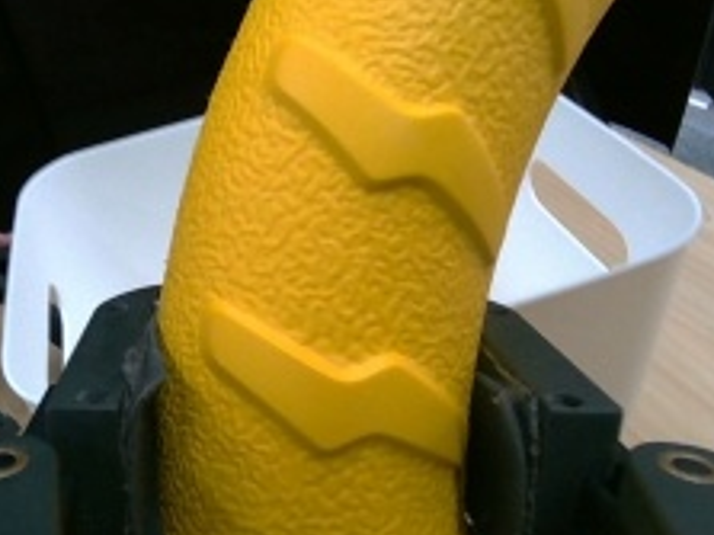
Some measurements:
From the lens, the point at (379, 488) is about 7.8 centimetres away.
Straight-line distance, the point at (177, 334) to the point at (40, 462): 2.2 centimetres.
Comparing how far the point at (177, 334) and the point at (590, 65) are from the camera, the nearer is the point at (177, 334).
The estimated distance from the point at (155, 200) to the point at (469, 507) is 31.0 centimetres.
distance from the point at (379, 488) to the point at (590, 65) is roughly 154.5 centimetres
